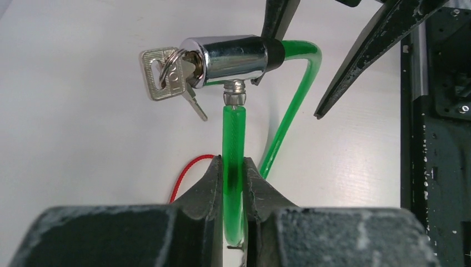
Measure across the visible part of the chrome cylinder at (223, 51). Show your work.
Real size ≈ 2.0 cm
Endpoints: (221, 36), (229, 81)
Size in the image = sqrt((229 - 221)^2 + (81 - 36)^2) = 46 px
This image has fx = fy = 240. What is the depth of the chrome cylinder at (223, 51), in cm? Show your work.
Depth = focal length * real size / size in the image = 240 * 2.0 / 46 = 10.4 cm
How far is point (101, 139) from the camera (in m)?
0.352
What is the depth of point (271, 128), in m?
0.346
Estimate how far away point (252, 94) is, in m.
0.364
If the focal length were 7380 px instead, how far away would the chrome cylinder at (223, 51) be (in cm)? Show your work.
Depth = focal length * real size / size in the image = 7380 * 2.0 / 46 = 320.9 cm
